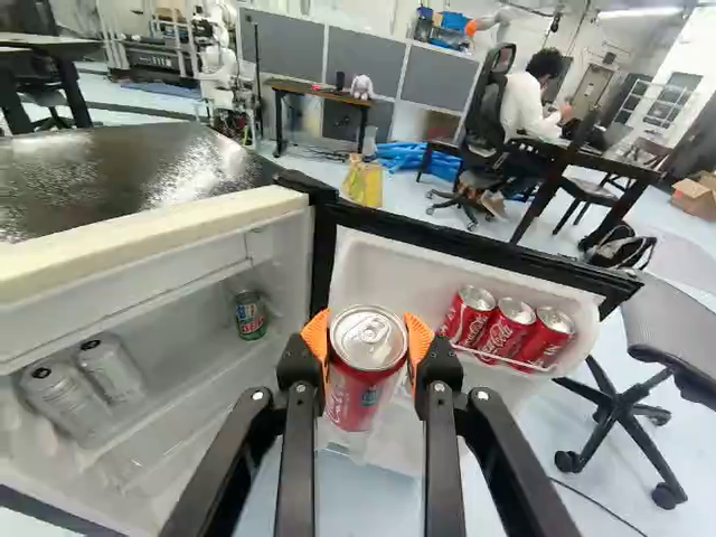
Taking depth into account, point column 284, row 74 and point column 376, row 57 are 1.02 m apart.
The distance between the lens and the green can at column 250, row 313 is 0.58 m.
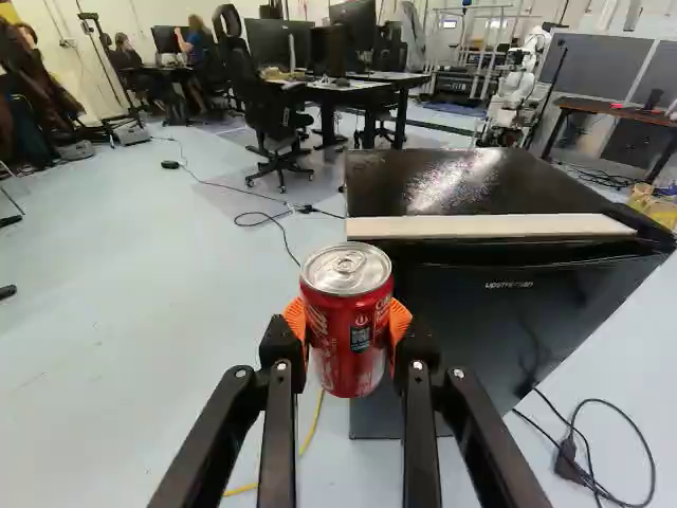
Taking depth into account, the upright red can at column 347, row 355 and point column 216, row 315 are 1.25 m apart.
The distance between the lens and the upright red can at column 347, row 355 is 0.16 m.
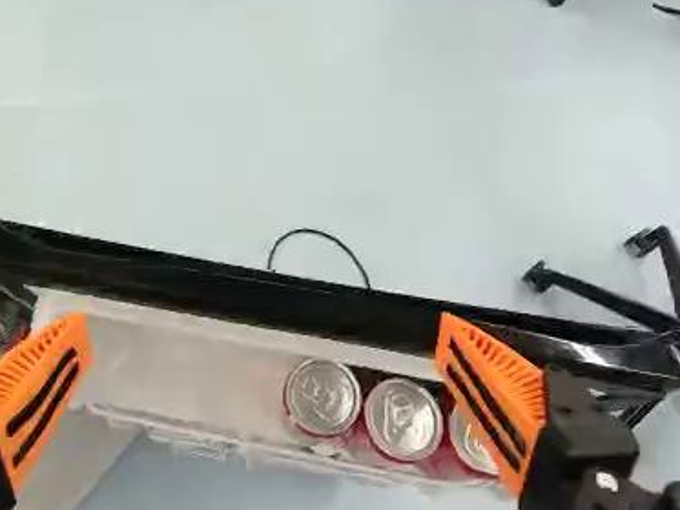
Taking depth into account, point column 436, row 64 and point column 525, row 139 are 0.41 m apart.
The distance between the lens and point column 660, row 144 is 1.58 m.
